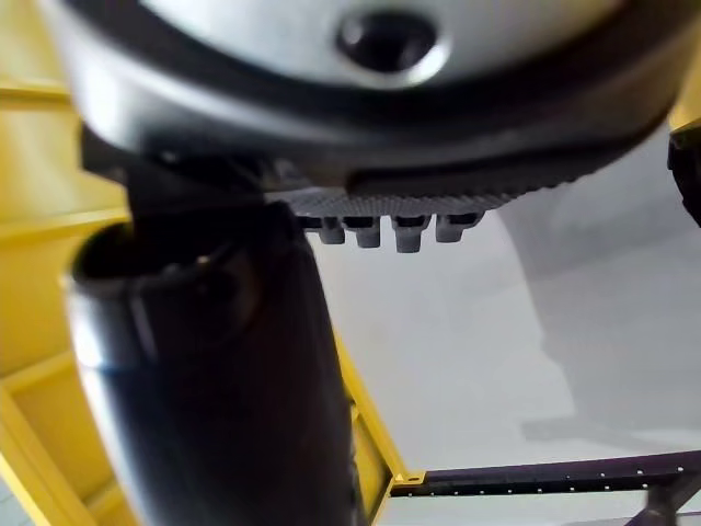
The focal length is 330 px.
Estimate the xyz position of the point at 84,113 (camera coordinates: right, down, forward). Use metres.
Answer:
(-0.038, -0.022, 0.046)

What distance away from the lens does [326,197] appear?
6.5 centimetres

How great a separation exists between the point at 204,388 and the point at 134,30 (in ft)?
0.16

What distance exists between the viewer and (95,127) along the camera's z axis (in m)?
0.05

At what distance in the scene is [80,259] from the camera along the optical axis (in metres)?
0.04

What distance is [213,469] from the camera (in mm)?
47

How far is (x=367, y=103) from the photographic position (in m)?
0.05

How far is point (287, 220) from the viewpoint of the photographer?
53mm

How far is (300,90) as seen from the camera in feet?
0.16

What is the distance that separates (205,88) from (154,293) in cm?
2.8

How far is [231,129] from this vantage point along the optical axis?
44 mm

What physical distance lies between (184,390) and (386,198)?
0.05 metres

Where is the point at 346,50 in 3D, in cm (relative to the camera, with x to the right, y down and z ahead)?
(-0.2, -3.3, 5.0)

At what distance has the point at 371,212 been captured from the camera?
0.287ft

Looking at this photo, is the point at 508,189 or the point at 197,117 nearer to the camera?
the point at 197,117

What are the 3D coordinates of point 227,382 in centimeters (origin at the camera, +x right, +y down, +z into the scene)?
(-1.7, 1.5, 4.4)

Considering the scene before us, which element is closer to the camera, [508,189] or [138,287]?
[138,287]

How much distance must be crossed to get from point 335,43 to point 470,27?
20mm

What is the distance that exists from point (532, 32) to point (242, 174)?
0.152 ft
